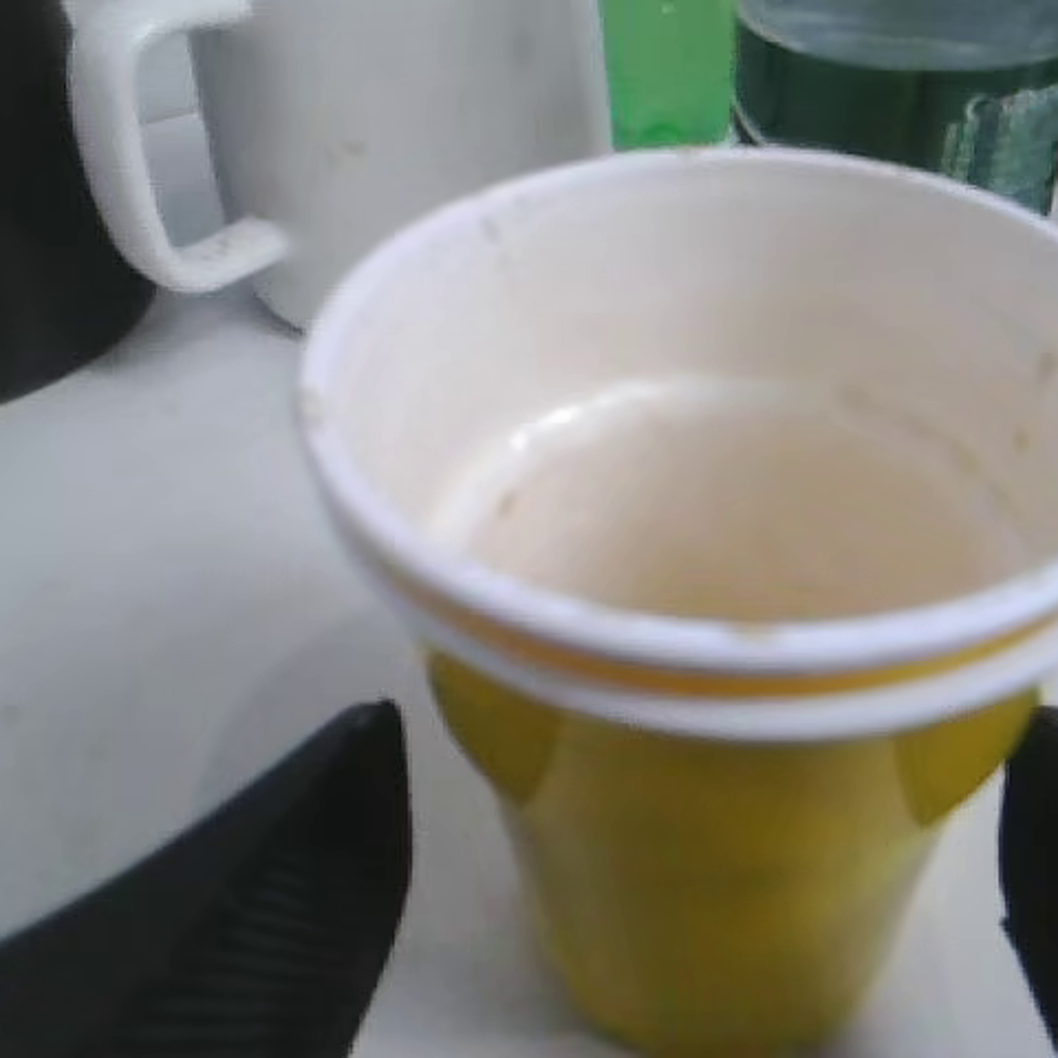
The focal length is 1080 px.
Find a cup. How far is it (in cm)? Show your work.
Position in the image: (355, 115)
Edges: (87, 163), (552, 163)
Apparent size = 552 - 87 = 465 px
Real size ≈ 8.6 cm
Depth = focal length · real size / apparent size = 1080 · 8.6 / 465 = 20.0 cm
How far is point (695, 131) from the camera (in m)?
0.321
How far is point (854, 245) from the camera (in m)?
0.115
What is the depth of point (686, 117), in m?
0.318
